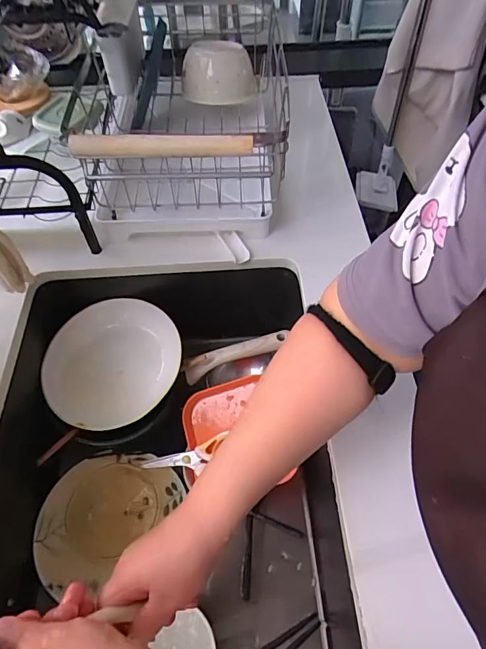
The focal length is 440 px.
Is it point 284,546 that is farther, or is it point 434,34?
point 434,34

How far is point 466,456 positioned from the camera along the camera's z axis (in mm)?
245

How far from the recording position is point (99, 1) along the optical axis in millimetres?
762

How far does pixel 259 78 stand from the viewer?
2.548ft

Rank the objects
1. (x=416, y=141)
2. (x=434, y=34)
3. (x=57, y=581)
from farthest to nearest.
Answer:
(x=416, y=141)
(x=434, y=34)
(x=57, y=581)

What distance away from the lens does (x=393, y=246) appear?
30.0cm

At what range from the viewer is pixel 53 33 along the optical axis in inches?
30.55

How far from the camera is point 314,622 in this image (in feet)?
1.722

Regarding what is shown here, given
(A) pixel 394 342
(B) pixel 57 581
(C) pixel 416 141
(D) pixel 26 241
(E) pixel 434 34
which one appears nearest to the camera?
(A) pixel 394 342

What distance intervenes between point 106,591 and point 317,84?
0.970 m

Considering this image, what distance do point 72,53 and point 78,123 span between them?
314 mm

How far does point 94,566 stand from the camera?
1.755 feet

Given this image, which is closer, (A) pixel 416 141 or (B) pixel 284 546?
(B) pixel 284 546

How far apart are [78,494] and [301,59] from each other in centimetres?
89.3

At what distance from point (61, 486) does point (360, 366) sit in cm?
44.9

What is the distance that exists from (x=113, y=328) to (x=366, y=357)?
43.0 cm

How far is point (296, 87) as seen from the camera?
91.4cm

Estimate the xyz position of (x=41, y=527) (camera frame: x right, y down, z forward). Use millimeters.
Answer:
(-260, 262, 564)

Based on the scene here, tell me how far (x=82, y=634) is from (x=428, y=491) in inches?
9.50

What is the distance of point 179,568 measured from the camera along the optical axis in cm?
33.1

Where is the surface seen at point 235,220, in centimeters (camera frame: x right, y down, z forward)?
(-1.0, -14.3, 60.1)

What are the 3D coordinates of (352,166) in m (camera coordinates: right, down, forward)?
(0.335, -0.479, 1.330)

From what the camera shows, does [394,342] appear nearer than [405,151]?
Yes
